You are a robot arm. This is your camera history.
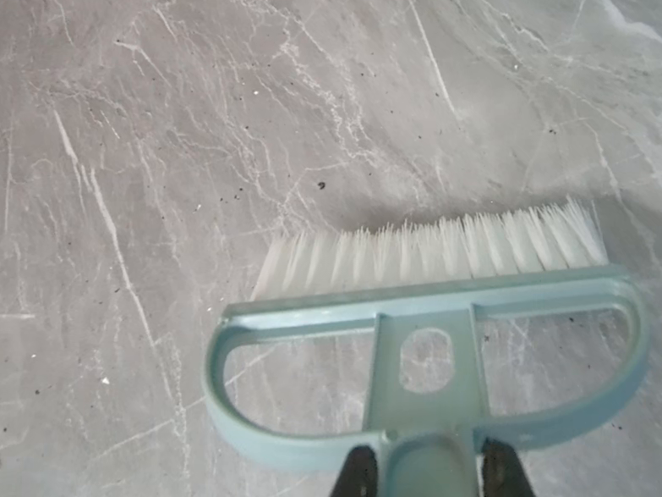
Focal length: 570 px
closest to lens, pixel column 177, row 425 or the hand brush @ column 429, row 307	The hand brush @ column 429, row 307
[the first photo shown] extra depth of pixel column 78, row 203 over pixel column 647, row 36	0.075m
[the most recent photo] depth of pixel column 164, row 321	0.247m
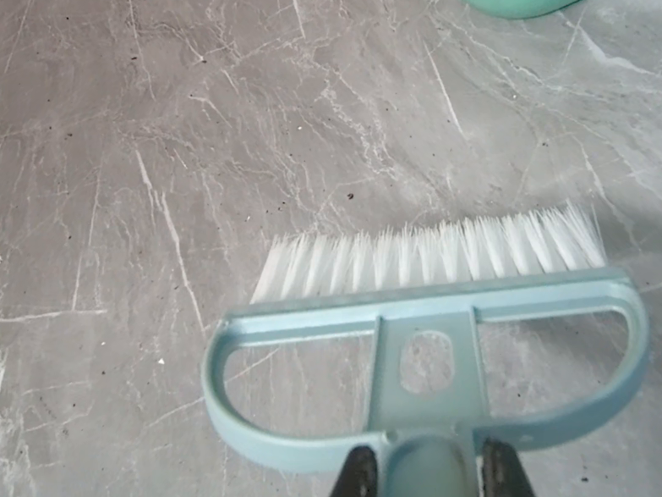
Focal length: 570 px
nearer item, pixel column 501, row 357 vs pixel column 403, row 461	Pixel column 403, row 461
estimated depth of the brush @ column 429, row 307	0.145m
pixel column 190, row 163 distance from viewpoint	0.330m
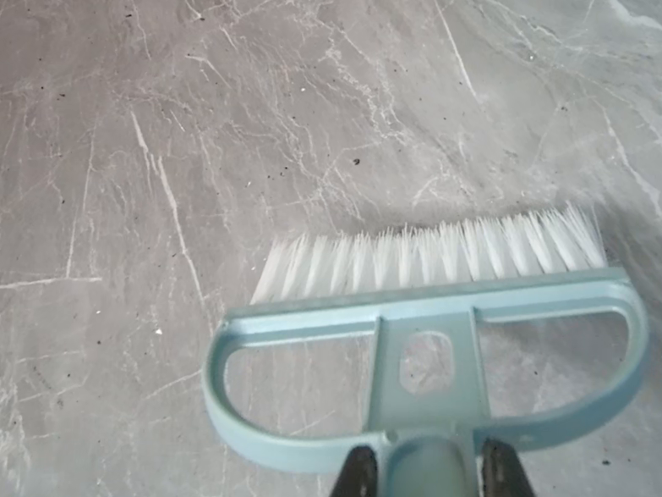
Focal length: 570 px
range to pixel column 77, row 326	0.290m
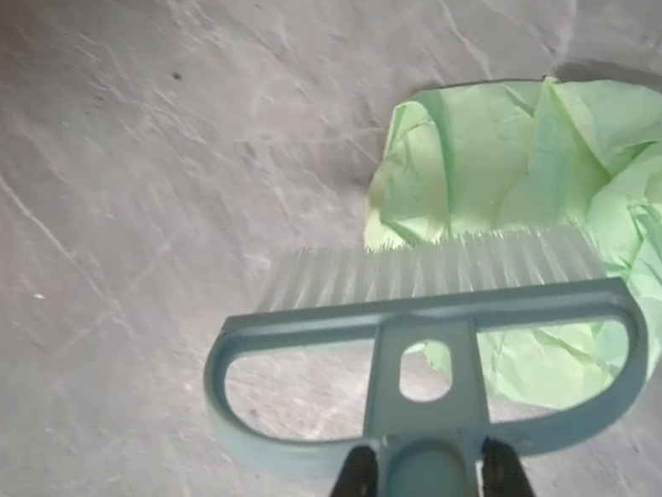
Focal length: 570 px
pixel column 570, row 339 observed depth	0.208m
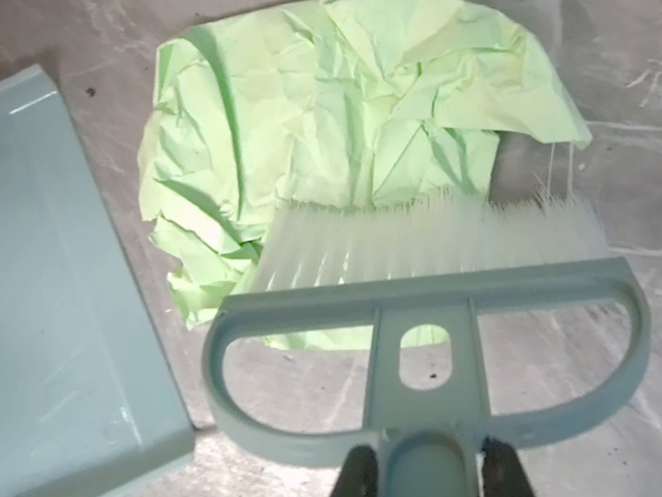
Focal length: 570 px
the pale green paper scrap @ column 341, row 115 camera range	0.185m
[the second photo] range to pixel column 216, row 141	0.328m
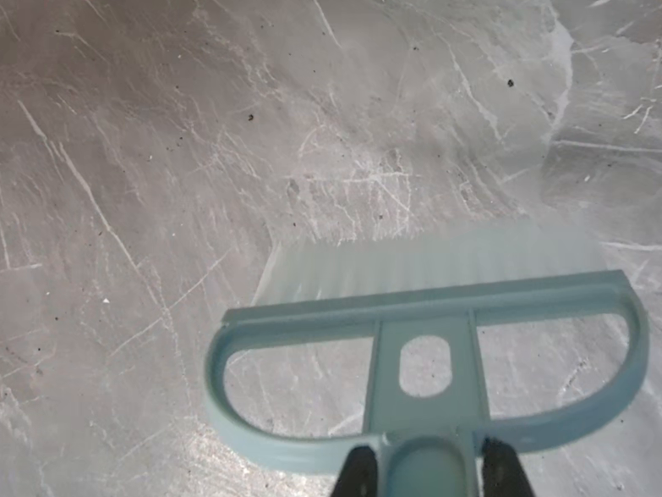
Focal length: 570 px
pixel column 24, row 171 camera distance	0.347m
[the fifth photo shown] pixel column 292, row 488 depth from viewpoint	0.209m
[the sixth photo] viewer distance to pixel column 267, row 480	0.281m
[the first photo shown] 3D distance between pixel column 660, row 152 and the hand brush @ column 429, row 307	0.115m
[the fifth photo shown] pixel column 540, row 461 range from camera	0.191m
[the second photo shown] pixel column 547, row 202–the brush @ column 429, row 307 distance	0.115m
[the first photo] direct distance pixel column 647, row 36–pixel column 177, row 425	0.227m
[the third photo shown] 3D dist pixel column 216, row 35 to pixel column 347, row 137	0.118m
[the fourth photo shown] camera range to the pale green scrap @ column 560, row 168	0.198m
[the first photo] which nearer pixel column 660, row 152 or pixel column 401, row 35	Pixel column 660, row 152
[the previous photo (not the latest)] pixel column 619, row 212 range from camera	0.177m
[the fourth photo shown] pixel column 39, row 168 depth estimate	0.268m
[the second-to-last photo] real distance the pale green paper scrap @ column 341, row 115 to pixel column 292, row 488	0.117m
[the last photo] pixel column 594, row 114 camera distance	0.229m
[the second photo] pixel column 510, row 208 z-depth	0.239m
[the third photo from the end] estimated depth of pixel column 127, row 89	0.250m
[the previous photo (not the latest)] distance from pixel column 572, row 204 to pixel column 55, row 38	0.185m
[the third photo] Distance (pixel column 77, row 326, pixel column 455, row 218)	0.177m
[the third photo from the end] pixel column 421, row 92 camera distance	0.212m
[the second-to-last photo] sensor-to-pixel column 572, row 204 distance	0.177m
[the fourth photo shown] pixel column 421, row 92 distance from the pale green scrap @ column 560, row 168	0.059m
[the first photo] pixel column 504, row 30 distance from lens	0.221m
